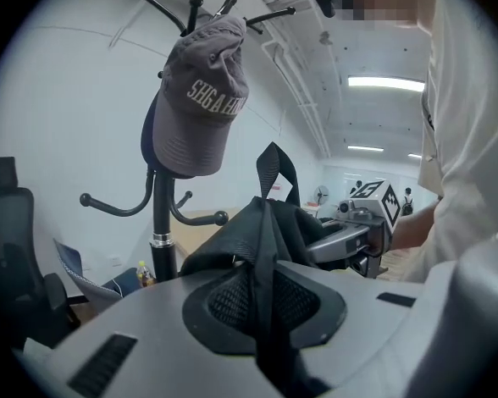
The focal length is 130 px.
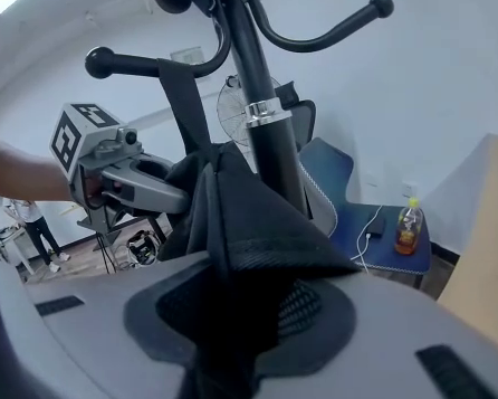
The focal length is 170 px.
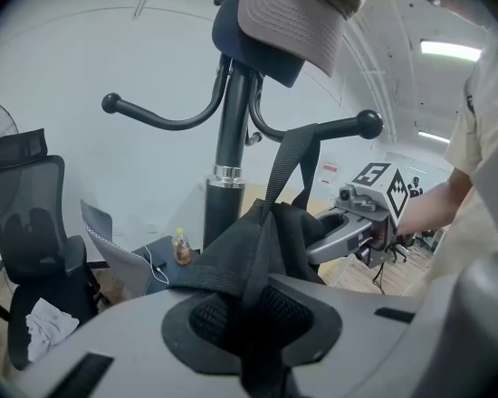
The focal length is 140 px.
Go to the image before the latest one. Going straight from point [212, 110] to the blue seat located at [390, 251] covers 2.48 m.
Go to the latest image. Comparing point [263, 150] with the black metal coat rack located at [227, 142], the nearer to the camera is the black metal coat rack located at [227, 142].
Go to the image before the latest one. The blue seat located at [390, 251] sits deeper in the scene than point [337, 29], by 0.43 m.
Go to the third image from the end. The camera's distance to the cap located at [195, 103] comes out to 0.12 m.
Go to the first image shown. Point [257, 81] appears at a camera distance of 1.55 m.
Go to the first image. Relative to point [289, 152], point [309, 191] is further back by 1.65 m.
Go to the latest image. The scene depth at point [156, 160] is 0.84 m.
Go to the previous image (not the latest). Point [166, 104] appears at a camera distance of 1.96 m.
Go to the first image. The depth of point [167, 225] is 0.22 m.
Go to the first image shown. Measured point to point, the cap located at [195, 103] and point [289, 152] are 2.89 m apart.
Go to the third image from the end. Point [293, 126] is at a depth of 2.66 m.
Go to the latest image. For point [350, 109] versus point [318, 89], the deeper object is point [350, 109].
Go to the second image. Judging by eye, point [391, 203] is 0.94 m from the camera.
